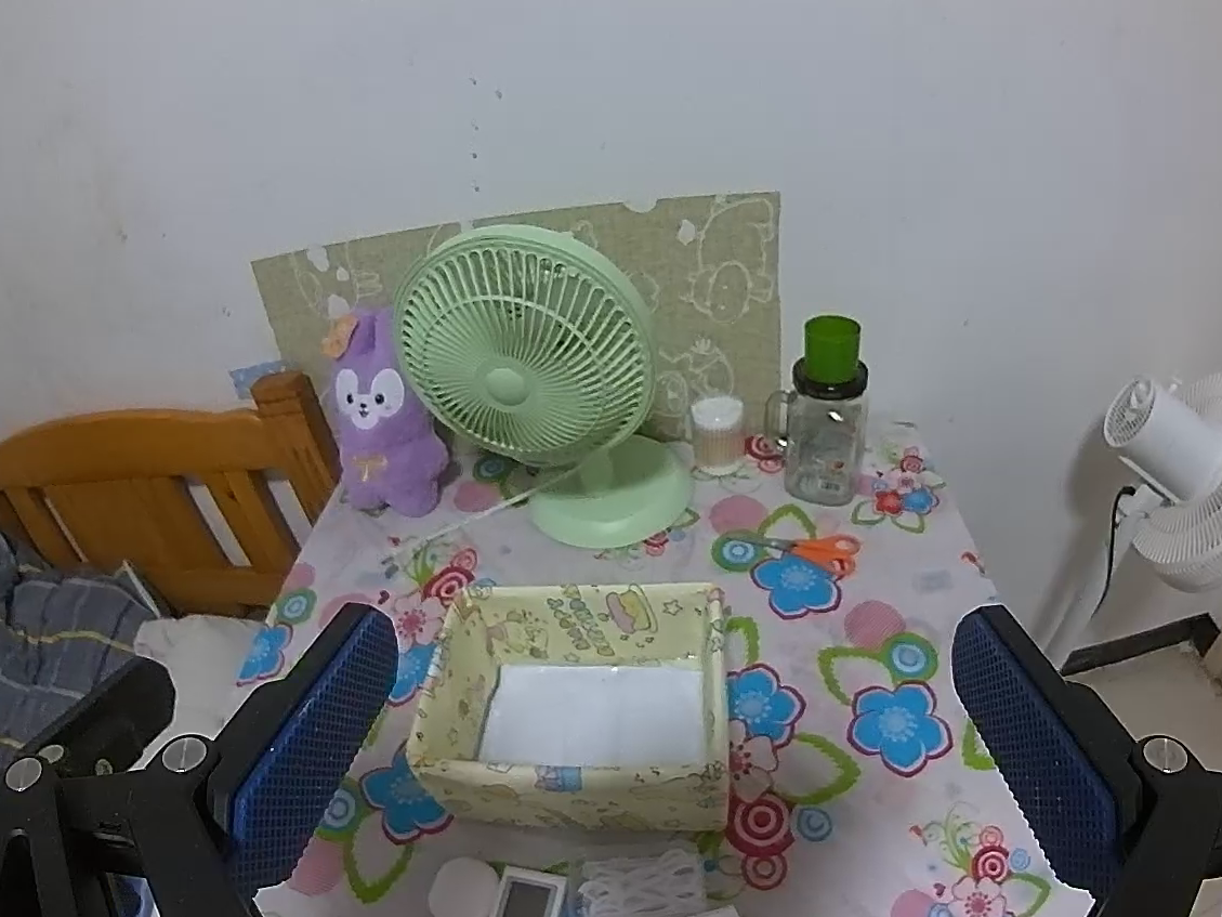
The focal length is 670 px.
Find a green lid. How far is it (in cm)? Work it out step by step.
Position in the image: (832, 340)
Edges: (832, 315), (832, 384)
Apparent size = 384 - 315 = 69 px
Real size ~ 6.3 cm
Depth = focal length * real size / apparent size = 670 * 6.3 / 69 = 61.2 cm
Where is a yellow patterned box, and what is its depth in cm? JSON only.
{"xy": [665, 624], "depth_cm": 47.5}
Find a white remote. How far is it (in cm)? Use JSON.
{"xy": [538, 902], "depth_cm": 33.4}
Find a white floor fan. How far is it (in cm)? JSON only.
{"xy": [1218, 453], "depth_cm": 59.2}
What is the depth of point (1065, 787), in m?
0.066
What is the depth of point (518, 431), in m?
0.525
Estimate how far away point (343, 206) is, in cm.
61.8
